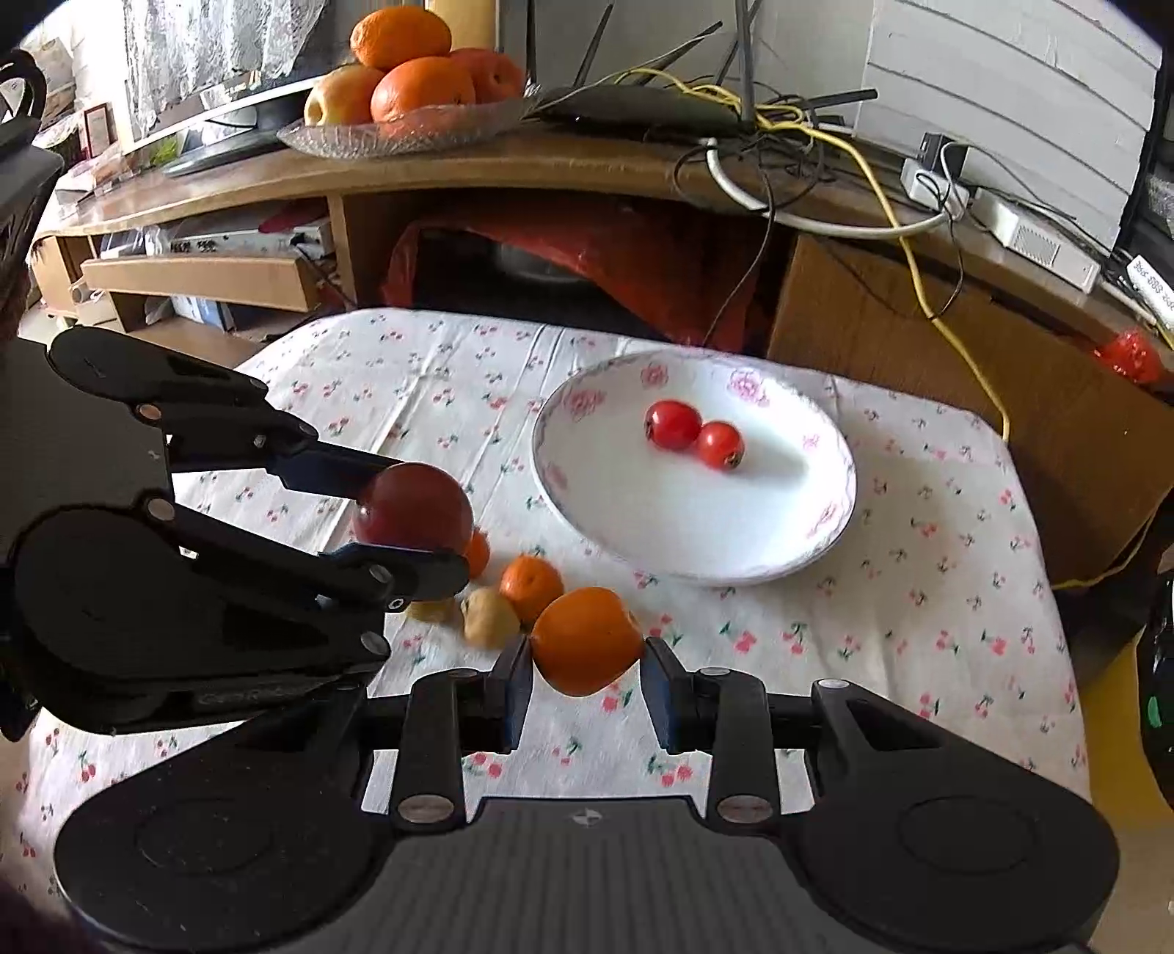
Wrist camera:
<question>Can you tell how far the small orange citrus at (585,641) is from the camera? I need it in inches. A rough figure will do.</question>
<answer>around 5in</answer>
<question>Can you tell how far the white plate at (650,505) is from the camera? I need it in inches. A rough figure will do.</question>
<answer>around 12in</answer>
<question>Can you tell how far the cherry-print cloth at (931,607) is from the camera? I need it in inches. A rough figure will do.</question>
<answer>around 10in</answer>
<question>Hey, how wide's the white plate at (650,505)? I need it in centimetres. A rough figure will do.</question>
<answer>around 18cm</answer>
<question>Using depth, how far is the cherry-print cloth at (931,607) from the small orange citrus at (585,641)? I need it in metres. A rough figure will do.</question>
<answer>around 0.23m</answer>
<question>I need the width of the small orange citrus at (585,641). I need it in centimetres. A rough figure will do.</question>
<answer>around 3cm</answer>
